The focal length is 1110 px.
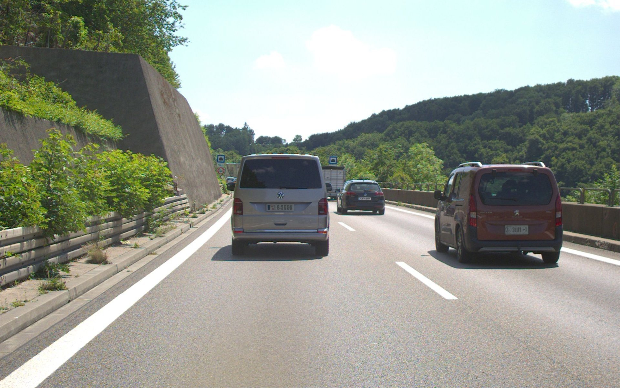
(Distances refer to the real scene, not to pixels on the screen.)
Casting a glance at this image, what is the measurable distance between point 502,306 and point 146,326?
4524mm

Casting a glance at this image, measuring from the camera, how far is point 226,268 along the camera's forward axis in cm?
1829

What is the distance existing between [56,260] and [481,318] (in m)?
6.31

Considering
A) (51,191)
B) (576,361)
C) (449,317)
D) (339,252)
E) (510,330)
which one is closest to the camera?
(576,361)

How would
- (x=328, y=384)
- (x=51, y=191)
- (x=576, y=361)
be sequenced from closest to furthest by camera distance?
(x=328, y=384) < (x=576, y=361) < (x=51, y=191)

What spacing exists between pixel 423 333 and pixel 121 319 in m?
3.24

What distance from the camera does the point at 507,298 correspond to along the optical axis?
46.8ft

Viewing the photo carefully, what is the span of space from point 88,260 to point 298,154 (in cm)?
439

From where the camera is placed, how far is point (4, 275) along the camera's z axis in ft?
42.4

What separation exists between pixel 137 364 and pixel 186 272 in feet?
27.1

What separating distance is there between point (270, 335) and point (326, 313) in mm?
1922

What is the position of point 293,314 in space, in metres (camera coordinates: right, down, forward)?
(-0.16, 1.38, 12.33)

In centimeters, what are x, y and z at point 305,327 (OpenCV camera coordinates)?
(-3, 141, 1149)

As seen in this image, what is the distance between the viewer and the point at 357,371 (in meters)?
8.78

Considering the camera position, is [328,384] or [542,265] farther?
[542,265]

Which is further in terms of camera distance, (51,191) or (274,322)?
(51,191)

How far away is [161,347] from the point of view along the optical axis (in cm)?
996

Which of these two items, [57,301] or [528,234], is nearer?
[57,301]

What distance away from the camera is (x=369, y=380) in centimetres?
832

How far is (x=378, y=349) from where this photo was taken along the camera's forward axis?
988cm

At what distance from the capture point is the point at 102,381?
8.27 m

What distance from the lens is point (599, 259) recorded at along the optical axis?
21.3 m

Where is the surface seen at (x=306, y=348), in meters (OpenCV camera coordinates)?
(-0.01, 1.42, 10.03)
